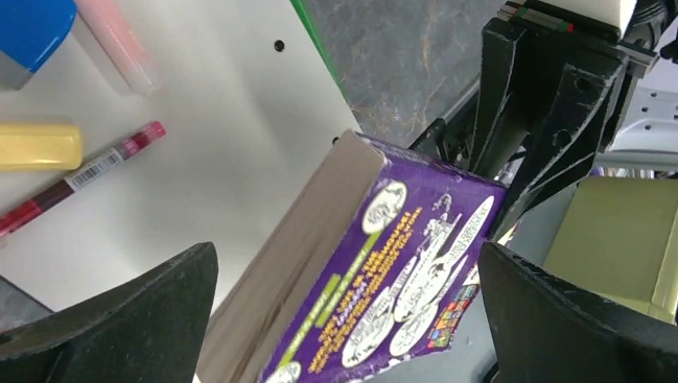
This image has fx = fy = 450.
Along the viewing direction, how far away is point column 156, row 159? 10.8 inches.
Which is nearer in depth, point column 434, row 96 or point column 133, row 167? Point column 133, row 167.
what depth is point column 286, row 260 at 6.8 inches.
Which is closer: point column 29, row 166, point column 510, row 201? Point column 29, row 166.
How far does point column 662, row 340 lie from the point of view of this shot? 2.6 inches.
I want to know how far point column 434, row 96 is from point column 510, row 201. 10.7 inches.
